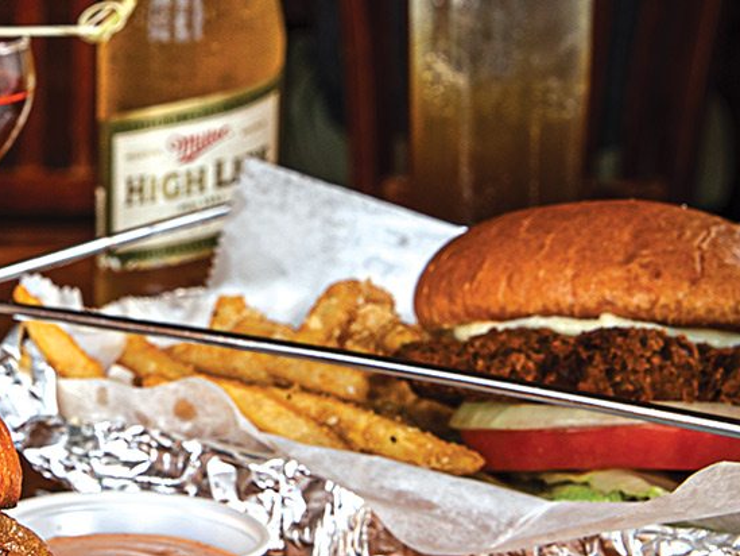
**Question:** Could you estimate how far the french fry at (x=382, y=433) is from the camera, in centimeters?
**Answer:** About 70.7 cm

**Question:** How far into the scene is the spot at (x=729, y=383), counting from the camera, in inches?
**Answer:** About 27.3 in

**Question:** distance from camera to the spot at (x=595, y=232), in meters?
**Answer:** About 0.746 m

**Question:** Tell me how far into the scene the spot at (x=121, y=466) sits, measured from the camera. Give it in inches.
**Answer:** About 28.4 in

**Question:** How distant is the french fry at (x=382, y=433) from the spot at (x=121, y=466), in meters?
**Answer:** About 0.076 m

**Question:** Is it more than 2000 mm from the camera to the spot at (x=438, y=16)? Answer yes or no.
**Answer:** No

